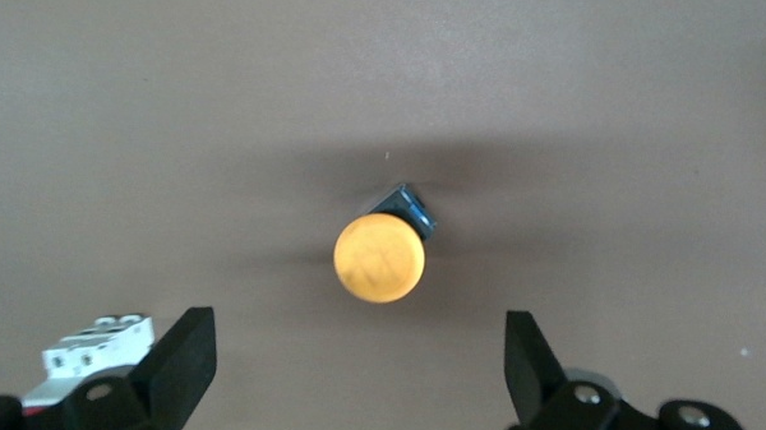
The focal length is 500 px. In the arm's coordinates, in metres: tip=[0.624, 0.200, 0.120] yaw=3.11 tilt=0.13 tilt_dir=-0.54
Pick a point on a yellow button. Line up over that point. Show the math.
Yellow button: pixel (378, 250)
Going straight down, the gripper lands at: (383, 278)
Gap right in the picture: about -0.002 m
Gap up in the picture: about 0.012 m
Picture right, in the arm's axes = (cos(yaw), sin(yaw)) = (cos(3.11), sin(3.11)) = (-1.000, 0.032)
Picture up, in the arm's axes = (-sin(yaw), cos(yaw)) = (-0.032, -1.000)
Move = gap right * picture right + gap up * picture up = -0.002 * (-1.000, 0.032) + 0.012 * (-0.032, -1.000) = (0.002, -0.012) m
Target = tip + move = (0.624, 0.200) + (0.002, -0.012) = (0.626, 0.188) m
Distance to move = sqrt(0.002^2 + (-0.012)^2) = 0.012 m
Lined up already (within 0.02 m)? 0.012 < 0.02, so yes
